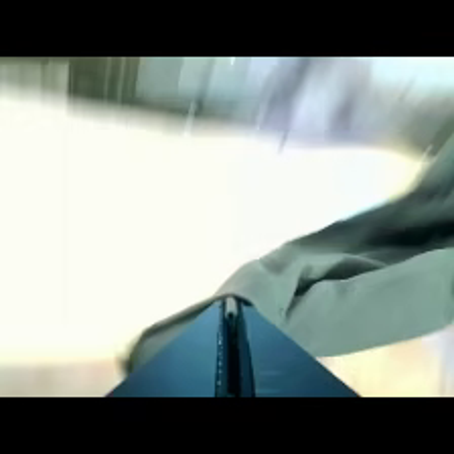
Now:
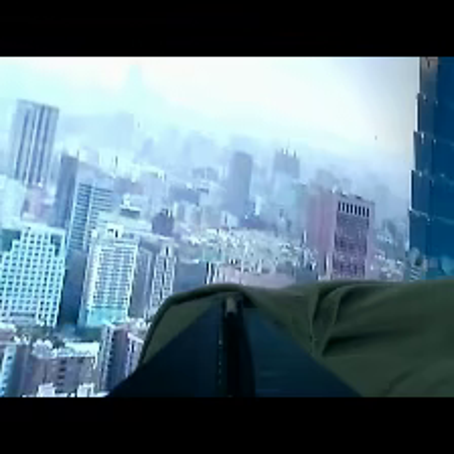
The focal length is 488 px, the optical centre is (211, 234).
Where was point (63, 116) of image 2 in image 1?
out of view
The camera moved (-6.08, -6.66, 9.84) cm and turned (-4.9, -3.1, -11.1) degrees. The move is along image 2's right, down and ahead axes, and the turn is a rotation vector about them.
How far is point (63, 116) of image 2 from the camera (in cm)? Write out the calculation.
In image 1: out of view, so can't triangulate
Estimated depth ≈ 34.7 cm
